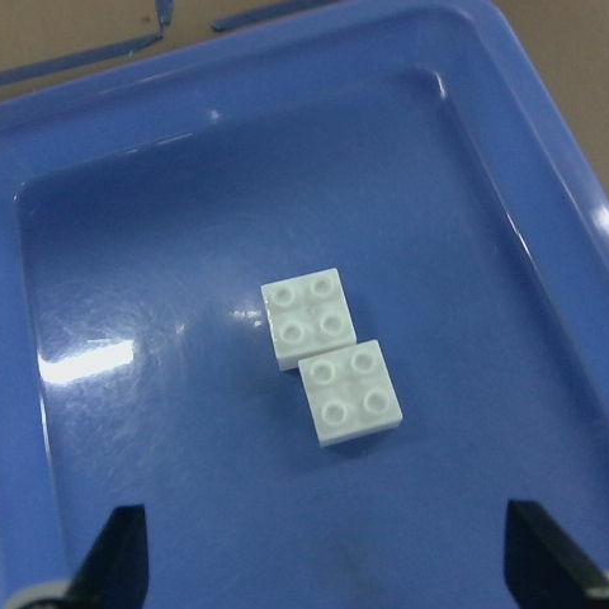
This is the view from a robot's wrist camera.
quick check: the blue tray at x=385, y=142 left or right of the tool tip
Right, I think.
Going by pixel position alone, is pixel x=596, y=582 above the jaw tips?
No.
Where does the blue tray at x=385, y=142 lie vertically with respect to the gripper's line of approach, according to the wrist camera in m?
About 0.124 m up.
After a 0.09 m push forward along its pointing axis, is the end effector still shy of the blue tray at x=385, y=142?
yes
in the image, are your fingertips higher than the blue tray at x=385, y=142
No.
